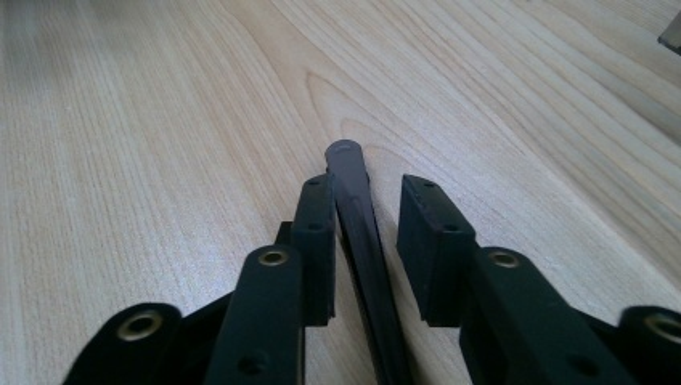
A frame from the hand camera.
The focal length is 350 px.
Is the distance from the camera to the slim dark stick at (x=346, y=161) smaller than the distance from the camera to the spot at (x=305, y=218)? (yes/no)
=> No
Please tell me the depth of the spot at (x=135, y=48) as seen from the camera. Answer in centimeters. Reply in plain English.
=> The spot at (x=135, y=48) appears at a camera distance of 16.9 centimeters.
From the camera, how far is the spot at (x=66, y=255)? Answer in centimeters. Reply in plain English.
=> The spot at (x=66, y=255) appears at a camera distance of 11.9 centimeters.
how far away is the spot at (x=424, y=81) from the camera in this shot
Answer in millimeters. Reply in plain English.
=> From the viewpoint of this photo, the spot at (x=424, y=81) is 142 millimeters away.
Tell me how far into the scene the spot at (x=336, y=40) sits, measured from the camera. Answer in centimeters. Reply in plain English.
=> The distance between the lens and the spot at (x=336, y=40) is 15.8 centimeters.
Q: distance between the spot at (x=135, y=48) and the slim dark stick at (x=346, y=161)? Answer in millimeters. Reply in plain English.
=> The distance separating the spot at (x=135, y=48) and the slim dark stick at (x=346, y=161) is roughly 132 millimeters.
